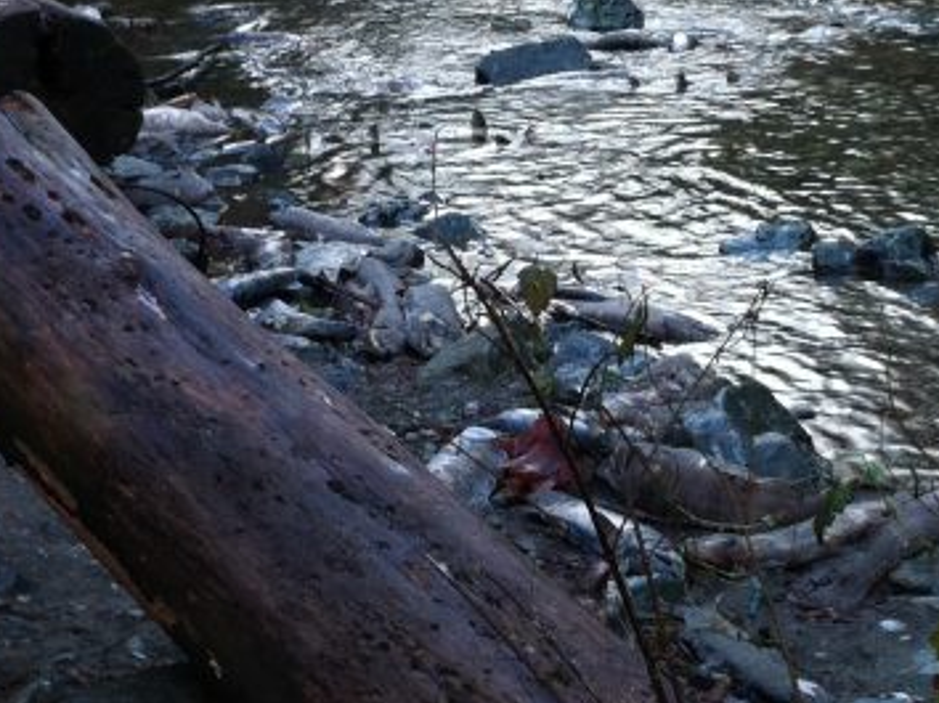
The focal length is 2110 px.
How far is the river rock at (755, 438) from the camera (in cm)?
432.8
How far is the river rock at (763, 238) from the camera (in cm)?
577.7
